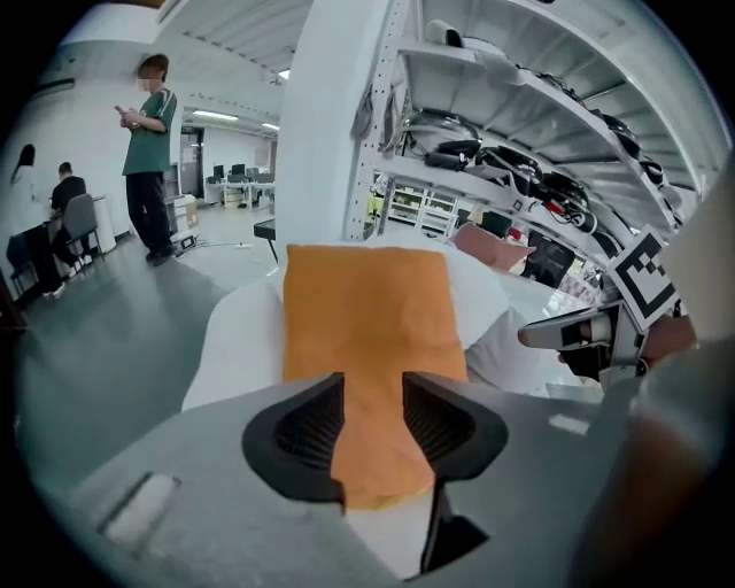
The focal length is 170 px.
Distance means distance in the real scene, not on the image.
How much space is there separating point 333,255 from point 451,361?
305mm

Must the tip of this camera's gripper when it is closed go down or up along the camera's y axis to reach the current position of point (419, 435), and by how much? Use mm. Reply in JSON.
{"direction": "down", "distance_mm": 29}

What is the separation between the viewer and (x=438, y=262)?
406 mm

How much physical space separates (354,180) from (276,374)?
56.1cm

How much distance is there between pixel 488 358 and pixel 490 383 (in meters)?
0.065

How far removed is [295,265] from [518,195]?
575 mm

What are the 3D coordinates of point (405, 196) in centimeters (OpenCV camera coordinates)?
(107.4, -289.2, 489.3)

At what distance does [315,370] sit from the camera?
24.1 centimetres

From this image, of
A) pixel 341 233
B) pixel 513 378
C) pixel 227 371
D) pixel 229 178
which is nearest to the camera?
pixel 227 371

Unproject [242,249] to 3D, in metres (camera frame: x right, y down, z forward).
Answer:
(-1.679, -0.541, 1.943)

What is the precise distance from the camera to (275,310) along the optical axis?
1.054 feet

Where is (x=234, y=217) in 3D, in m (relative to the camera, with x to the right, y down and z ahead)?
(-2.991, -1.615, 3.071)

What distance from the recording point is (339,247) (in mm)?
355

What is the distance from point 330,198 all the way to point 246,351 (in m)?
0.436

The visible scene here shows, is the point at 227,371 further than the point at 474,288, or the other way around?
the point at 474,288

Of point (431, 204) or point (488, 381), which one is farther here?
point (431, 204)

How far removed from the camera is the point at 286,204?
48.7cm

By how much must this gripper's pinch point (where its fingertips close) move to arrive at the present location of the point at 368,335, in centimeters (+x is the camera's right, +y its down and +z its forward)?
(-1.3, 2.0, 16.8)

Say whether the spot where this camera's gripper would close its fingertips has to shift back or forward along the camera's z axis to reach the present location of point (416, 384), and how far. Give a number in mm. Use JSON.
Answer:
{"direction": "back", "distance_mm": 30}

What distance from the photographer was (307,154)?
397 millimetres

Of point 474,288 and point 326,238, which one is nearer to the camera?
point 474,288

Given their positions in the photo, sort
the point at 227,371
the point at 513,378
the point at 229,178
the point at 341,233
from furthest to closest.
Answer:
the point at 229,178 → the point at 341,233 → the point at 513,378 → the point at 227,371

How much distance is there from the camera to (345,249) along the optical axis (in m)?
0.352

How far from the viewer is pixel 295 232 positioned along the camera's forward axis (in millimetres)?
531

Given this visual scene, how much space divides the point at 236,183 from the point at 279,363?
543.6cm

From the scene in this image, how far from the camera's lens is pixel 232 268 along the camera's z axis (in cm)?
156.9

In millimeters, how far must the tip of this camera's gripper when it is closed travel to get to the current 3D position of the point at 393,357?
172
